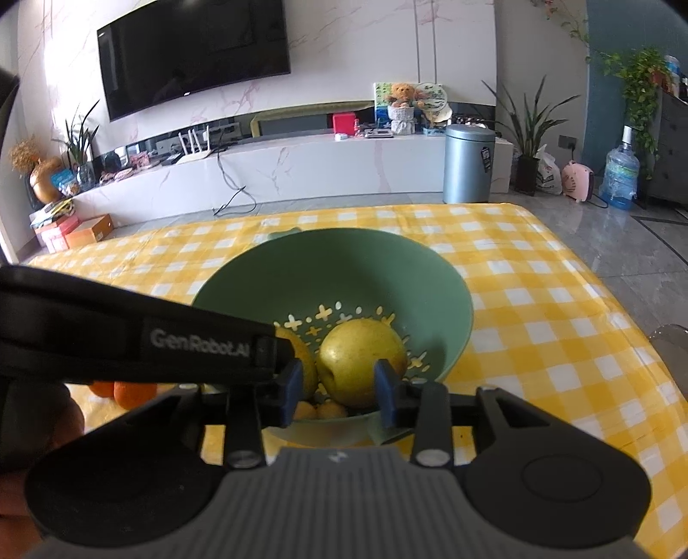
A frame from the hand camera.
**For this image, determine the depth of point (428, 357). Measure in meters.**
0.24 meters

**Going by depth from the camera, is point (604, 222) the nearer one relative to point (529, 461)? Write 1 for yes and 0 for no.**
0

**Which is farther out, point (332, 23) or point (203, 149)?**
point (203, 149)

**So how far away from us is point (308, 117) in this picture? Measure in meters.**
1.65 meters

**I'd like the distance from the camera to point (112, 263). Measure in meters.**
0.46 meters

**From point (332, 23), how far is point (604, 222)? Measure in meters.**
1.88 meters

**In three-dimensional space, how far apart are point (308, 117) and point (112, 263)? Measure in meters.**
1.53 meters

